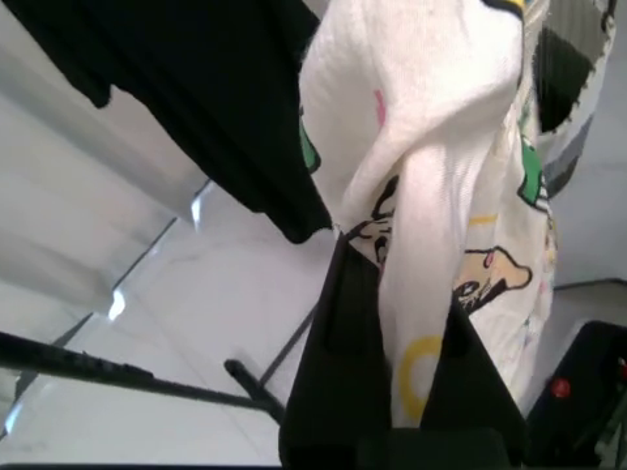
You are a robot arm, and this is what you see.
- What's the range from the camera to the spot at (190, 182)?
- 159.6 centimeters
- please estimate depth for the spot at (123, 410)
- 134.2 centimeters
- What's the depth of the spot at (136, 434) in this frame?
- 128.5 centimeters
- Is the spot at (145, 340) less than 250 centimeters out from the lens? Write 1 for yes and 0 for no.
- 1
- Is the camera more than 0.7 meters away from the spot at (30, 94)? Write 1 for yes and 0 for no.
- 1
